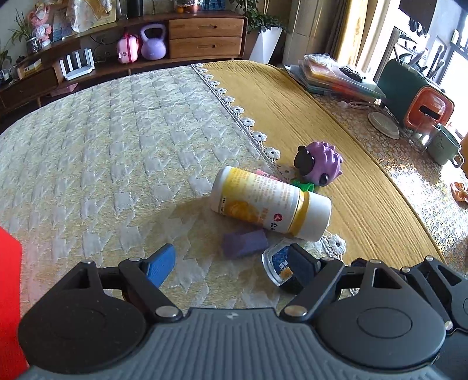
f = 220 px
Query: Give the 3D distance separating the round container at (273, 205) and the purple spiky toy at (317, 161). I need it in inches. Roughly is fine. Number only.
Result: 3
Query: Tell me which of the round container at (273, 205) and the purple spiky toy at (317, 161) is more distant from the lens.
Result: purple spiky toy
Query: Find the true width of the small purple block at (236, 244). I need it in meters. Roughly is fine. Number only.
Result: 0.02
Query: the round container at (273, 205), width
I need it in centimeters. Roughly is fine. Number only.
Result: 4
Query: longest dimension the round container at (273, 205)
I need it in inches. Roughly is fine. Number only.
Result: 4
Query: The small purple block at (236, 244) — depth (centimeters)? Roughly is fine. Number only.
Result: 19
